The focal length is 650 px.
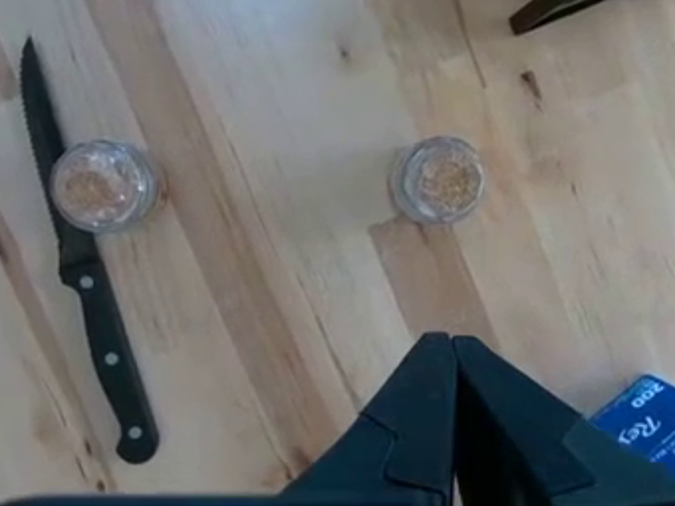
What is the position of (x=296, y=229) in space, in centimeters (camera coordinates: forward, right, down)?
(33.9, -2.0, -1.2)

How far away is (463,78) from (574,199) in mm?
92

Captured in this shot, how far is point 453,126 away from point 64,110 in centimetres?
19.7

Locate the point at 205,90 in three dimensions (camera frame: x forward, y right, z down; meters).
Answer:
(0.330, -0.066, -0.082)

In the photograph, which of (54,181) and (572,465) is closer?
(572,465)

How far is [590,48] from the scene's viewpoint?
13.59 inches

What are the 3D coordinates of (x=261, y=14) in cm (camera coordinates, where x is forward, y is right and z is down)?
(33.0, -3.8, -12.1)

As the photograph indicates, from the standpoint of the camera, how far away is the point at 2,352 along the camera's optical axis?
33.2cm

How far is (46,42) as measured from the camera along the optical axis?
1.059 feet

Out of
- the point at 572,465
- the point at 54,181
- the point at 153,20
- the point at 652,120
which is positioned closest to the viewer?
the point at 572,465

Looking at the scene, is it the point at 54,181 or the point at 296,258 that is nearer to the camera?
the point at 54,181

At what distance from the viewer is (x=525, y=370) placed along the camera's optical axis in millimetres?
355

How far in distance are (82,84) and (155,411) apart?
169 millimetres

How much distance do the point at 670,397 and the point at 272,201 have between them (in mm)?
235

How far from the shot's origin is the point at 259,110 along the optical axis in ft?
1.093

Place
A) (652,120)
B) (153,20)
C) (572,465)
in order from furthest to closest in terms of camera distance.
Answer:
(652,120)
(153,20)
(572,465)

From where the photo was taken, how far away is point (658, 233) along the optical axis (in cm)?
35.6

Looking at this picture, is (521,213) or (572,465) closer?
(572,465)

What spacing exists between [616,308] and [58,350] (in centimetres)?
30.1

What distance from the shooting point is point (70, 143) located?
326mm

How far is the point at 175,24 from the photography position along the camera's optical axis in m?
0.327

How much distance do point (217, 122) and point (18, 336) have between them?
0.477 feet

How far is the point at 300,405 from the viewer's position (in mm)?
346
